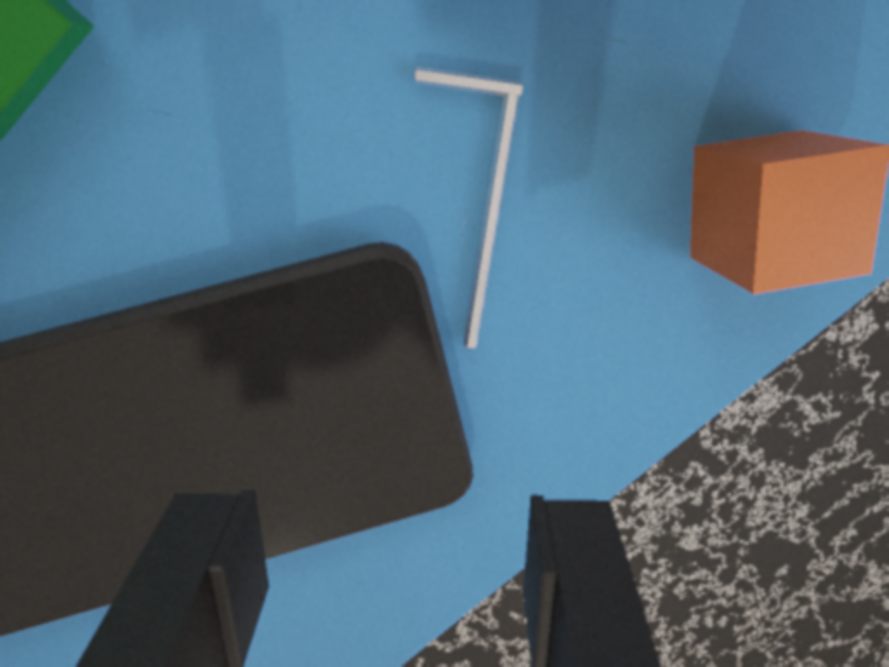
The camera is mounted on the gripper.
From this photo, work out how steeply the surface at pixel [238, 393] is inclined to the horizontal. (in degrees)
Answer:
0°
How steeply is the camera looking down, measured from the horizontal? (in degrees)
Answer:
65°
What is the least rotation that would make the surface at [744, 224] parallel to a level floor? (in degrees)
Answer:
90°
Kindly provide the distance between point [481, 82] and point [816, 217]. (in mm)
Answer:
73 millimetres
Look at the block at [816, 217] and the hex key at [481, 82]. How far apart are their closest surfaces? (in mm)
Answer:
43 millimetres
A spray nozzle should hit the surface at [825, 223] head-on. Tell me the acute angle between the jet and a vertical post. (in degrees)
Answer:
0°
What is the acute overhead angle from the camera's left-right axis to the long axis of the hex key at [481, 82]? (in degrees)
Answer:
82°
